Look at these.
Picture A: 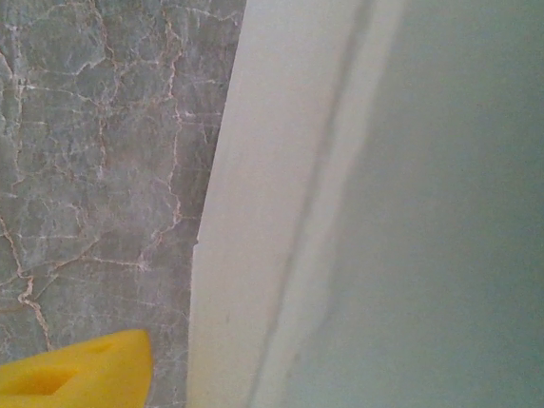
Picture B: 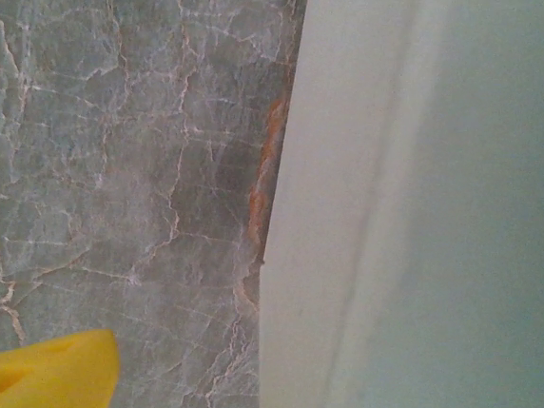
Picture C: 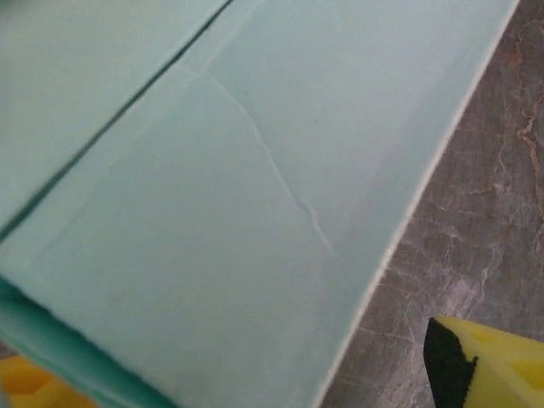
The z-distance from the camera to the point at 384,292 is 15.2 cm.
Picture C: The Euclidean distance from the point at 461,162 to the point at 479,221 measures 2.9 cm.
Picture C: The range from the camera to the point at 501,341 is 7.7 cm.
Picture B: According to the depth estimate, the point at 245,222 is 14.0 cm from the camera.
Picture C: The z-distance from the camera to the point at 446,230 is 16.3 cm.
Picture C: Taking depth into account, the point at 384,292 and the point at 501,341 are 7.5 cm apart.
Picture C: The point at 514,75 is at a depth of 19.5 cm.
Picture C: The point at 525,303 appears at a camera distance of 15.8 cm.
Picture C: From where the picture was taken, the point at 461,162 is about 17.5 cm away.
